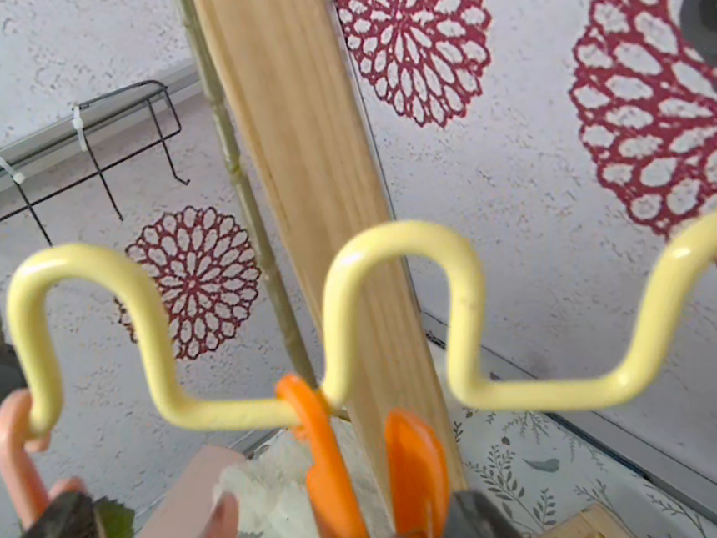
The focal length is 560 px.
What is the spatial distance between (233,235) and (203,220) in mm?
41

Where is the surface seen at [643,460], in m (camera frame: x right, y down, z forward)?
(0.231, 0.145, 0.533)

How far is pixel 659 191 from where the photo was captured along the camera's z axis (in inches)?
16.37

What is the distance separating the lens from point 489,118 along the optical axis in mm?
497

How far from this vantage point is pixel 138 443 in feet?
2.078

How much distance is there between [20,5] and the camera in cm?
43.8

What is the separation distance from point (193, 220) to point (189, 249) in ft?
0.102

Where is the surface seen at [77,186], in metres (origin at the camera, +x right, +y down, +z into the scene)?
(-0.275, -0.075, 0.504)

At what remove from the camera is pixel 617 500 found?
497 millimetres

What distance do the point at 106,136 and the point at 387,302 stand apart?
360 mm

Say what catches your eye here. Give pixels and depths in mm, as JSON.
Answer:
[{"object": "wavy bar", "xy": [72, 274], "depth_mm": 74}]

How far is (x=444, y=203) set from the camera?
613mm

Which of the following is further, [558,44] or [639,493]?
[639,493]

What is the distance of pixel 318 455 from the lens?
91mm

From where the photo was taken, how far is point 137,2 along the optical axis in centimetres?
49.4

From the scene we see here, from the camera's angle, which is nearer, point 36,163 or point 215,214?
point 36,163

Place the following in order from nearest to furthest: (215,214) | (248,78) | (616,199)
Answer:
(248,78), (616,199), (215,214)

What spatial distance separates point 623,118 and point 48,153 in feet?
1.511
